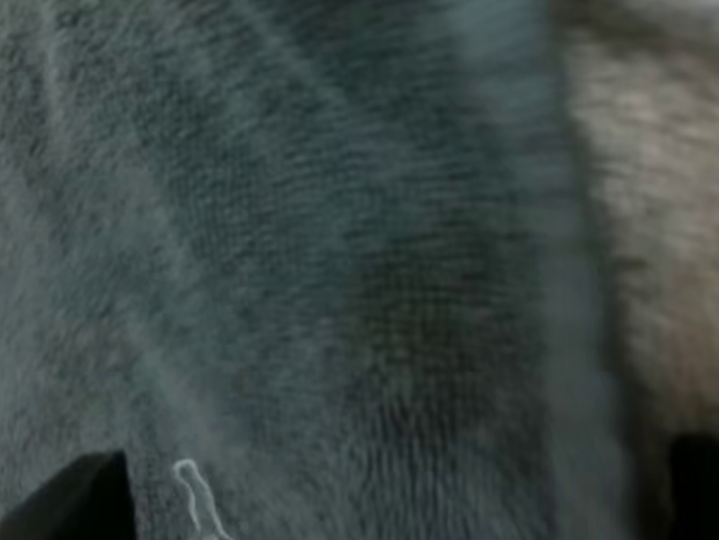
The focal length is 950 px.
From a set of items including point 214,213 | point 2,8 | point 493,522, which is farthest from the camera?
point 2,8

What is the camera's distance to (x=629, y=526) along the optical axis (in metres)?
0.12

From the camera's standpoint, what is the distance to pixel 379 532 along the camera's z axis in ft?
0.48

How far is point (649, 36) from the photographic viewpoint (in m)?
0.10

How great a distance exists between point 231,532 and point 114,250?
0.06 meters

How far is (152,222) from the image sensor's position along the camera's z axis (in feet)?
0.57

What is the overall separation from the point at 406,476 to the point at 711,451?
0.05 meters

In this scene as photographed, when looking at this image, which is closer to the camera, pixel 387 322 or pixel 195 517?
pixel 387 322

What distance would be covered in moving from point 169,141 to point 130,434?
6.9 cm

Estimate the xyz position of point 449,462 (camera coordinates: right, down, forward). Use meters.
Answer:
(0.013, 0.027, 0.132)

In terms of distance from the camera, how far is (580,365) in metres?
0.11

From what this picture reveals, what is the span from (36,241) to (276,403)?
86 millimetres

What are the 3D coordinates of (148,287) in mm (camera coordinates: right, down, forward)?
(-40, 3, 182)

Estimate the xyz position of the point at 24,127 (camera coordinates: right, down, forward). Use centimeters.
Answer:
(-7.1, -3.0, 20.2)

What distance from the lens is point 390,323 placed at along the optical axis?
13.4 centimetres

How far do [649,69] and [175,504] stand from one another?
13.3 cm

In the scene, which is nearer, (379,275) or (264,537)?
(379,275)

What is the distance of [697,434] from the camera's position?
0.345 ft

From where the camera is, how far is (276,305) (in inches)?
5.95

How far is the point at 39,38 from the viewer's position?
18.5 centimetres

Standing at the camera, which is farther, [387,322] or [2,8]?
[2,8]

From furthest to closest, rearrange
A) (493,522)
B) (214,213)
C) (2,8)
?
(2,8)
(214,213)
(493,522)

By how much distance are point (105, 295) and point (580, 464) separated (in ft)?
0.37
